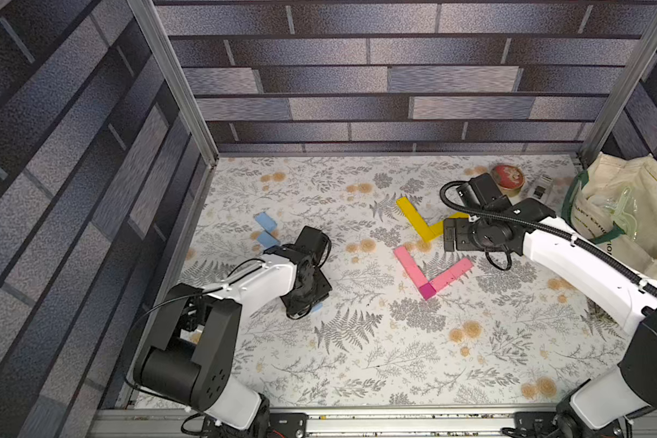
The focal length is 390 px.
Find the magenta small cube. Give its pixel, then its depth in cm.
(427, 290), 94.2 cm
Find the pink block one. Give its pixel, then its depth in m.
(459, 269), 0.980 m
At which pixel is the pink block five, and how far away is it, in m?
(405, 259), 1.004 m
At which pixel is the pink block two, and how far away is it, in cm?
(443, 280), 96.1 cm
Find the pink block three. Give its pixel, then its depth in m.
(415, 272), 0.971 m
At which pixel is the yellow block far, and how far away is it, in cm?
(408, 209), 109.7 cm
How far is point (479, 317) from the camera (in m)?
0.910
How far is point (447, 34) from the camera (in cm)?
97.7
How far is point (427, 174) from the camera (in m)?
1.191
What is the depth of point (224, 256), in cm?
101.0
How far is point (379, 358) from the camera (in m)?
0.847
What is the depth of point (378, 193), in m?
1.147
